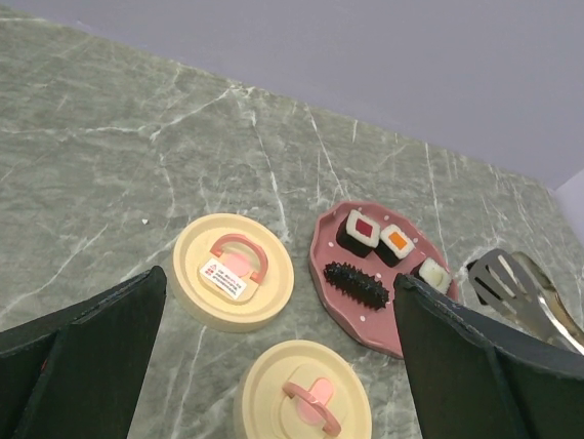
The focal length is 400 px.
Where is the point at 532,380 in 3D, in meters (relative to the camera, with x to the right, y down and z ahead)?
(0.038, 0.025, 0.062)

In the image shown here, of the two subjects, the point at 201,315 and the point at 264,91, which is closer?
the point at 201,315

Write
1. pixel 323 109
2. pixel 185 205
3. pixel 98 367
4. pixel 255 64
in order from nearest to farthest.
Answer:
pixel 98 367 → pixel 185 205 → pixel 255 64 → pixel 323 109

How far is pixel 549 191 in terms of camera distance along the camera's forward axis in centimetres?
83.3

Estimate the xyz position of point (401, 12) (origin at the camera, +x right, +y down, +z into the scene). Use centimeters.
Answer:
(14.6, -27.5, 53.9)

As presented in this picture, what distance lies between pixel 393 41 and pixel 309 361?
1.496ft

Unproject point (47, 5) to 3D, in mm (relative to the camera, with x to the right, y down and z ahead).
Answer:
(-288, -252, 477)

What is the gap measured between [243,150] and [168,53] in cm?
17.8

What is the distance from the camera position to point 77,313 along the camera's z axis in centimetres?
10.0

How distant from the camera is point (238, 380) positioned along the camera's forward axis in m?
0.32

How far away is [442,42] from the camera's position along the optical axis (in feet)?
1.91

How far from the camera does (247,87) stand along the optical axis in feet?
1.90

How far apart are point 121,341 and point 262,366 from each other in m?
0.22

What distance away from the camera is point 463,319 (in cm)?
9.6

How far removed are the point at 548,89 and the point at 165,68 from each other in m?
0.61

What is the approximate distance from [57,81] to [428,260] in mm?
456

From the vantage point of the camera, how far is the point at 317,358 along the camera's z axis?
1.142 feet

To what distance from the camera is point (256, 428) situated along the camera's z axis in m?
0.29

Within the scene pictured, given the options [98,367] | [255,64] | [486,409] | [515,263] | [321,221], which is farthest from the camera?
[255,64]

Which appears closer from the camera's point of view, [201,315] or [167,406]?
[167,406]

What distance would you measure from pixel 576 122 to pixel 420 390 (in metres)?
0.82

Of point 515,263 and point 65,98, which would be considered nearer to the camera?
point 515,263

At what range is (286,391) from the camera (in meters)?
0.32
